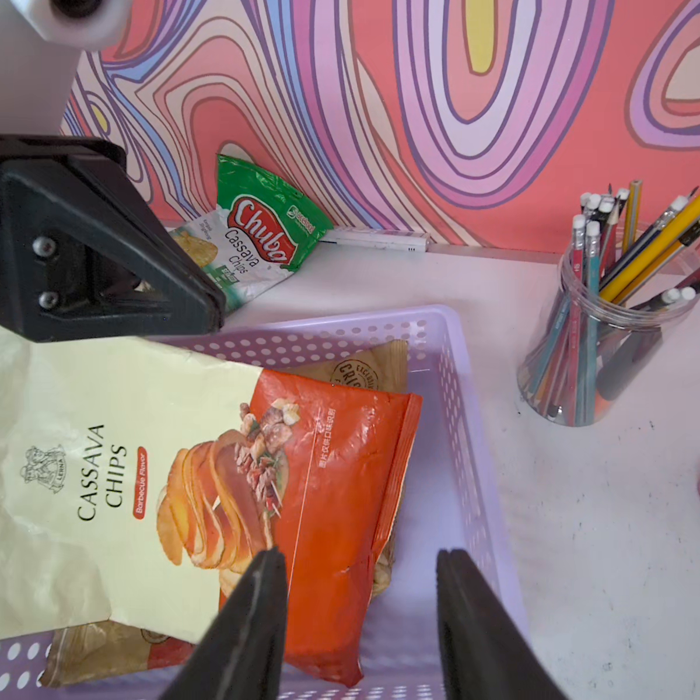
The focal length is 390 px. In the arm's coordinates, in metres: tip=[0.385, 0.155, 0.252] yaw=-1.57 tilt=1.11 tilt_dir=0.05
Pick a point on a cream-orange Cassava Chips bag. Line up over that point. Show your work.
Cream-orange Cassava Chips bag: at (136, 460)
Where the gripper would land: (398, 637)
Gap right in the picture ≈ -0.161 m
Gap up in the picture ≈ 0.079 m
Picture right, in the arm's axes = (cos(yaw), sin(yaw)) = (cos(-1.57), sin(-1.57)) = (0.001, -1.000)
Picture up, in the arm's axes = (-sin(yaw), cos(yaw)) = (1.000, 0.001)
Move = gap right * picture right + gap up * picture up = -0.161 * (0.001, -1.000) + 0.079 * (1.000, 0.001) = (0.079, 0.161) m
Target = tip + move = (0.385, 0.155) + (0.079, 0.161) = (0.464, 0.316) m
Distance to move = sqrt(0.079^2 + 0.161^2) = 0.179 m
Already lined up (within 0.02 m)? 0.179 >= 0.02, so no
